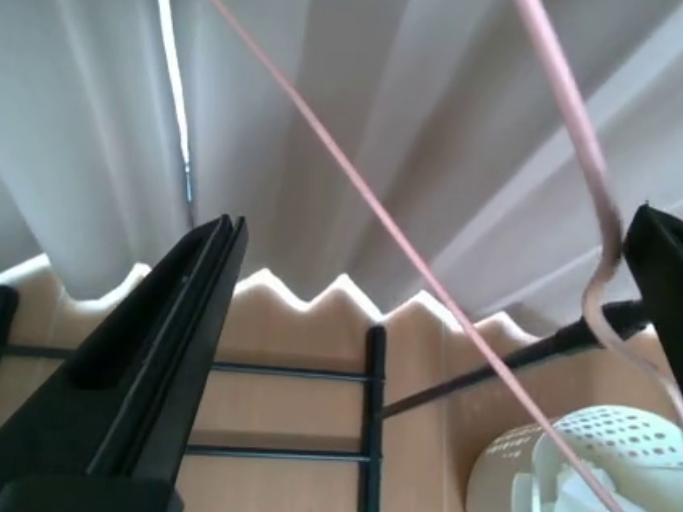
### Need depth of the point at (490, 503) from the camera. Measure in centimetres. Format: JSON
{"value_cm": 98.8}

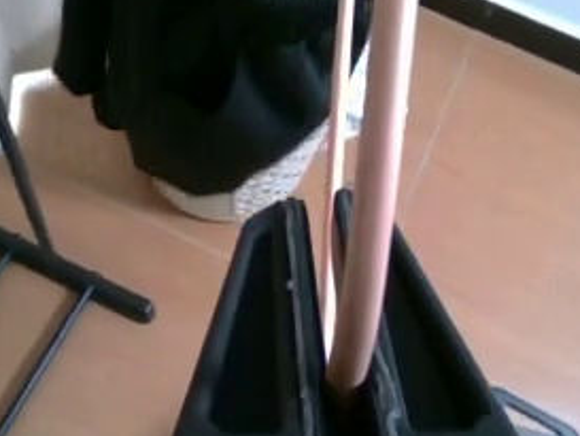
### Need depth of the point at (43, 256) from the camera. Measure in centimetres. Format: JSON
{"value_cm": 122.9}

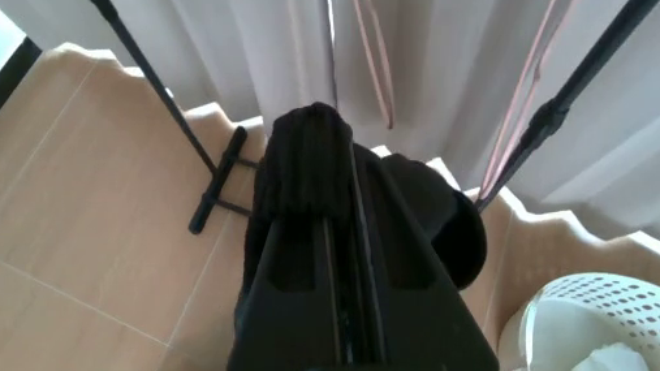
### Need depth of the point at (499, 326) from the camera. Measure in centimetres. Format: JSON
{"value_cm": 123.5}

